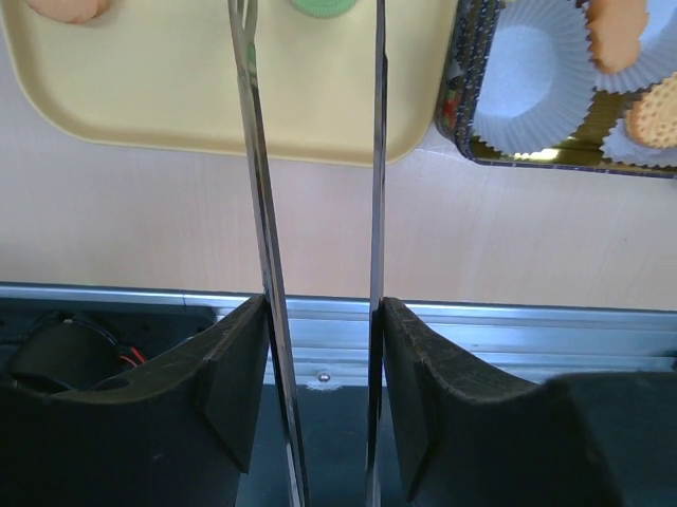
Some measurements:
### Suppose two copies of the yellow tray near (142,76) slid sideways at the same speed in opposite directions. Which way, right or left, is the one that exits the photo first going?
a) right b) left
b) left

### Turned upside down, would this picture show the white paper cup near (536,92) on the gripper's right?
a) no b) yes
a) no

